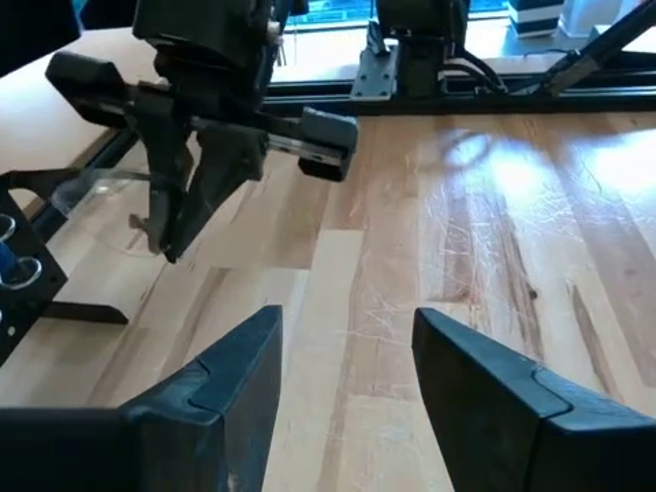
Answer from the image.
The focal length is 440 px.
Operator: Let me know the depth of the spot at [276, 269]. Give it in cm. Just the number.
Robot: 37.2
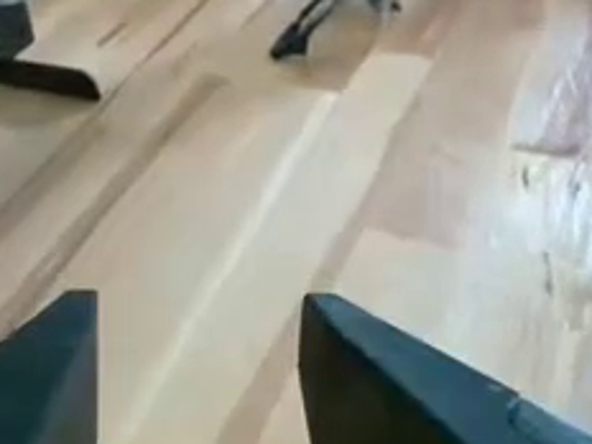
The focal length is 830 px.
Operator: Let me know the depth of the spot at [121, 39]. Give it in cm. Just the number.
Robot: 55.0
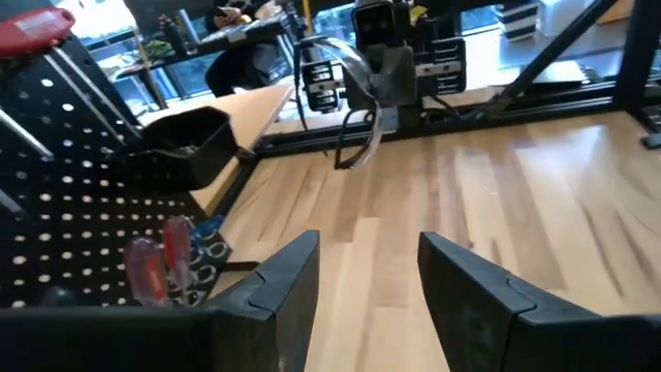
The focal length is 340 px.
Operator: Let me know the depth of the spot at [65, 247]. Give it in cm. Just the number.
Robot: 31.2
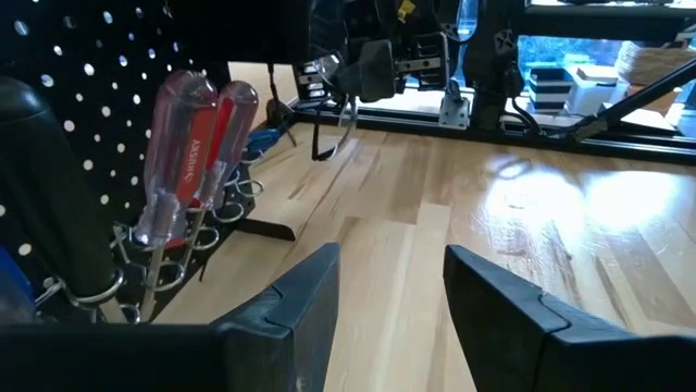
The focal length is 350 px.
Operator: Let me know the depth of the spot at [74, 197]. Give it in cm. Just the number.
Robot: 16.0
